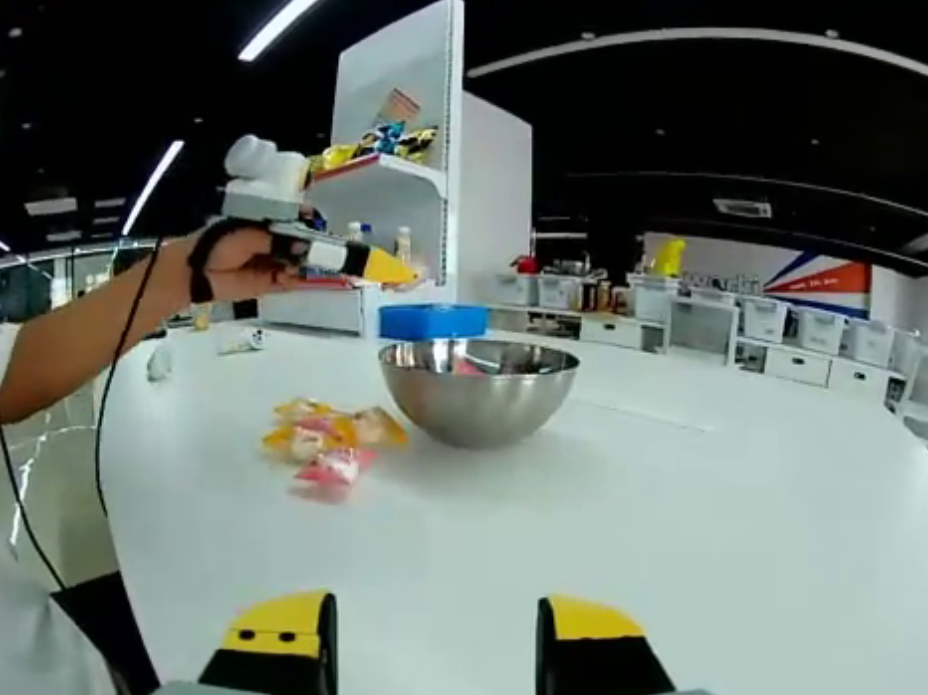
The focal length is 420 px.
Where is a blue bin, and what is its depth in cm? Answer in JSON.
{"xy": [407, 323], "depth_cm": 110.6}
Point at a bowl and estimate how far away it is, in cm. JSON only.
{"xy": [472, 393], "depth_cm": 33.4}
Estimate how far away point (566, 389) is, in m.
0.370
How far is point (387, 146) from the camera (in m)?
1.121
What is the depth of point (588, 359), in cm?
91.6
